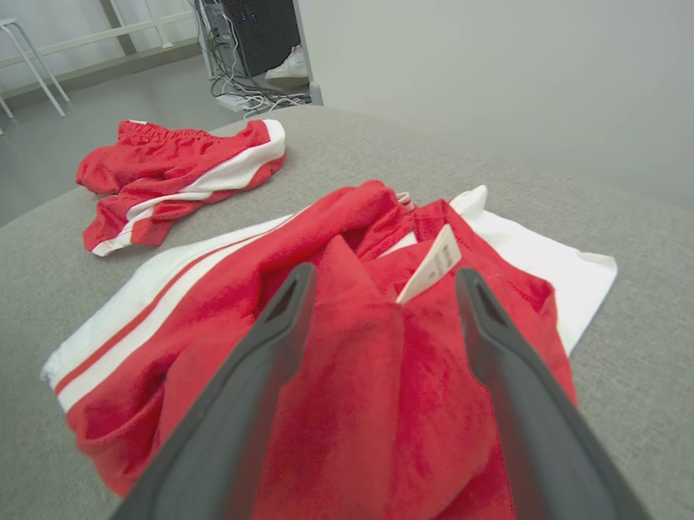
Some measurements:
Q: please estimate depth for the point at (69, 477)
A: It's roughly 174 mm from the lens.
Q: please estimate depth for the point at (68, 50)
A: It's roughly 2399 mm from the lens.
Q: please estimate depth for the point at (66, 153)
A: It's roughly 1660 mm from the lens.
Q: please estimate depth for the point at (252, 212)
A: It's roughly 302 mm from the lens.
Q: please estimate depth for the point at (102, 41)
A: It's roughly 2461 mm from the lens.
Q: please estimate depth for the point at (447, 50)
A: It's roughly 608 mm from the lens.
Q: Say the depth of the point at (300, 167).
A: The depth is 352 mm.
